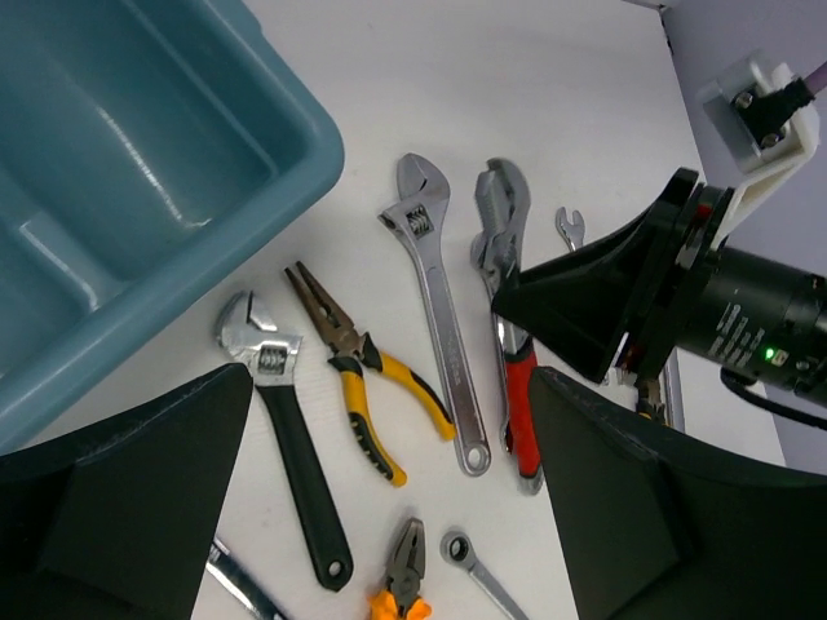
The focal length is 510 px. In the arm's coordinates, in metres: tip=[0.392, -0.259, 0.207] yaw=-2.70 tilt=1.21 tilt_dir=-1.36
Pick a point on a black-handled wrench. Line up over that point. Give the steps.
Black-handled wrench: at (291, 439)
Spot straight below the gripper: (241, 414)
Error right in the image ≈ 0.030 m
Error up in the image ≈ -0.014 m
Image right, in the arm's axes = (cos(yaw), sin(yaw)) = (cos(-2.70), sin(-2.70)) = (-0.904, -0.427)
Image up, in the arm's axes = (-sin(yaw), cos(yaw)) = (0.427, -0.904)
Move = error right × image right + error up × image up = 0.030 × (-0.904, -0.427) + (-0.014) × (0.427, -0.904) = (-0.033, 0.000) m
Target = tip + move = (0.392, -0.259) + (-0.033, 0.000) = (0.359, -0.259) m
Distance to move = √((-0.033)² + 0.000²) = 0.033 m
Lined up to begin with (within 0.02 m)? 0.033 ≥ 0.02, so no
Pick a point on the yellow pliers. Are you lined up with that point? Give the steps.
Yellow pliers: at (362, 388)
Spot straight below the gripper: (241, 414)
Error right in the image ≈ 0.072 m
Error up in the image ≈ 0.019 m
Image right, in the arm's axes = (cos(yaw), sin(yaw)) = (cos(-2.70), sin(-2.70)) = (-0.904, -0.427)
Image up, in the arm's axes = (-sin(yaw), cos(yaw)) = (0.427, -0.904)
Move = error right × image right + error up × image up = 0.072 × (-0.904, -0.427) + 0.019 × (0.427, -0.904) = (-0.057, -0.048) m
Target = tip + move = (0.392, -0.259) + (-0.057, -0.048) = (0.335, -0.307) m
Distance to move = √((-0.057)² + (-0.048)²) = 0.075 m
Lined up (within 0.02 m)? 0.075 ≥ 0.02, so no
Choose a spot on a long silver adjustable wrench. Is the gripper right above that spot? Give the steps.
Long silver adjustable wrench: at (439, 323)
Spot straight below the gripper: (241, 414)
Error right in the image ≈ 0.137 m
Error up in the image ≈ 0.071 m
Image right, in the arm's axes = (cos(yaw), sin(yaw)) = (cos(-2.70), sin(-2.70)) = (-0.904, -0.427)
Image up, in the arm's axes = (-sin(yaw), cos(yaw)) = (0.427, -0.904)
Move = error right × image right + error up × image up = 0.137 × (-0.904, -0.427) + 0.071 × (0.427, -0.904) = (-0.094, -0.123) m
Target = tip + move = (0.392, -0.259) + (-0.094, -0.123) = (0.298, -0.382) m
Distance to move = √((-0.094)² + (-0.123)²) = 0.155 m
Lined up (within 0.02 m)? 0.155 ≥ 0.02, so no
